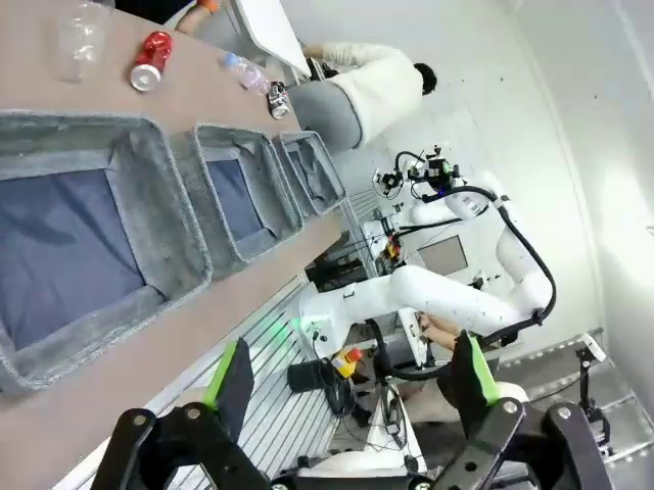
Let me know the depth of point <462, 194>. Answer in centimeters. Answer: 110.8 cm.
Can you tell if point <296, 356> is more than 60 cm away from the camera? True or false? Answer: true
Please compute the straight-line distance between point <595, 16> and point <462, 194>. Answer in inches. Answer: I get 82.2 in.
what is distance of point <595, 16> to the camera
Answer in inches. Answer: 66.4 in or so.
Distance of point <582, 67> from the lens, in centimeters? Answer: It's 214.9 cm away.
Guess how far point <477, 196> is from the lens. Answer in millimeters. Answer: Roughly 1104 mm.
